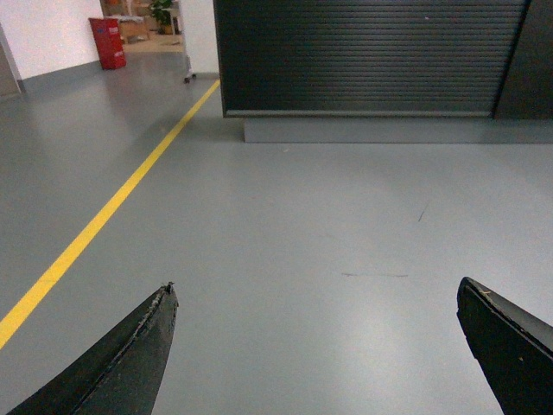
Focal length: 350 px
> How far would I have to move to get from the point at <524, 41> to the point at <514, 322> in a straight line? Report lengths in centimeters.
194.2 cm
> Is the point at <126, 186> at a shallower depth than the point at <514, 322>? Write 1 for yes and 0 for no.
0
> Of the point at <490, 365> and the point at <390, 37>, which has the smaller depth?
The point at <490, 365>
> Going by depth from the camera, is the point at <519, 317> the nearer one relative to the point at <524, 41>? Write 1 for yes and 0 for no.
1
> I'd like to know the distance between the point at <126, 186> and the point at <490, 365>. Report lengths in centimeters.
149.2 cm
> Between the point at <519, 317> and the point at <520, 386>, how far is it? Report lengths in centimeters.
1.5 cm
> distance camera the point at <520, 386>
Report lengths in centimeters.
7.7 cm
